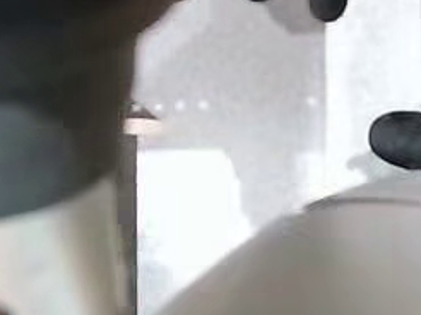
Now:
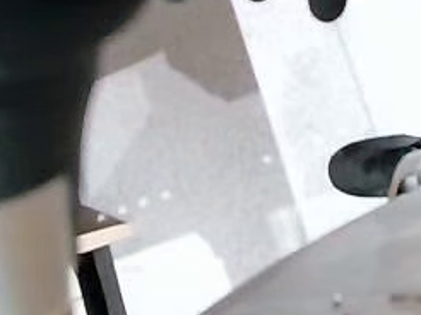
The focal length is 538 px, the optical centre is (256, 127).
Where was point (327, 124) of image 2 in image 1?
[381, 85]
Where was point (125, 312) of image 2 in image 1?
[133, 202]
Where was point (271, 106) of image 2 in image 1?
[330, 52]
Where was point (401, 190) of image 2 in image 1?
out of view
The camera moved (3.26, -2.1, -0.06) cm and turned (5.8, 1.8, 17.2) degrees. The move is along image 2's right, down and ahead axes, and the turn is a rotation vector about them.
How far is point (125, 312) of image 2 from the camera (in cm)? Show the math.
Match in image 1: (133, 202)
Lens distortion: small
With the camera's turn undone = (133, 202) rotated by (-5.8, -1.8, -17.2) degrees = (149, 295)
Shift in x = 149 - 125 = 24 px
Pixels from centre = 149 - 256 = -107 px
Depth = (focal length * move right - pixels from centre * move ahead) / shift = (538 * 3.26 - (-107) * (-0.06)) / 24 = (1753.88 - 6.42) / 24 = 1747.46 / 24 = 72.8 cm
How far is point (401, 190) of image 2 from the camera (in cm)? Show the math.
Match in image 1: out of view, so can't triangulate
Depth ≈ 30.2 cm
